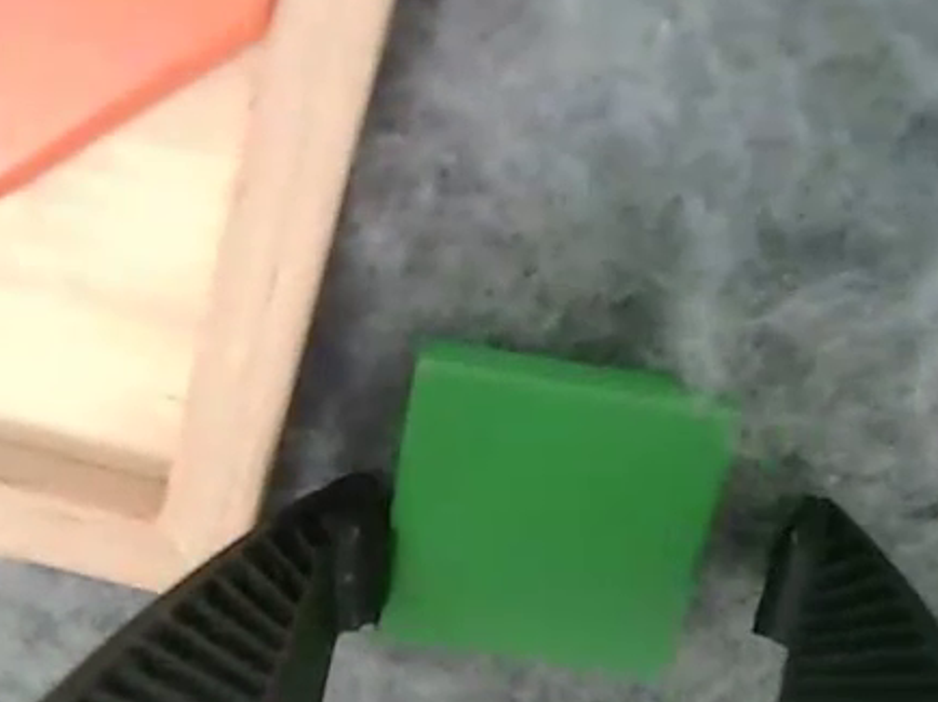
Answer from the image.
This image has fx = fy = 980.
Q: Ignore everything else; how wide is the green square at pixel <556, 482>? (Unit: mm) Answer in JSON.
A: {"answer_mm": 34}
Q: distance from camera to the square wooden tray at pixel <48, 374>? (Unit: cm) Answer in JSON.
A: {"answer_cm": 11.4}
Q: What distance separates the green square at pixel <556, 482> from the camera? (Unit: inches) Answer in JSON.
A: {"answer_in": 4.2}
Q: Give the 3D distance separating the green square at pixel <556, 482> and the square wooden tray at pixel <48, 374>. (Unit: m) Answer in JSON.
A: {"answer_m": 0.059}
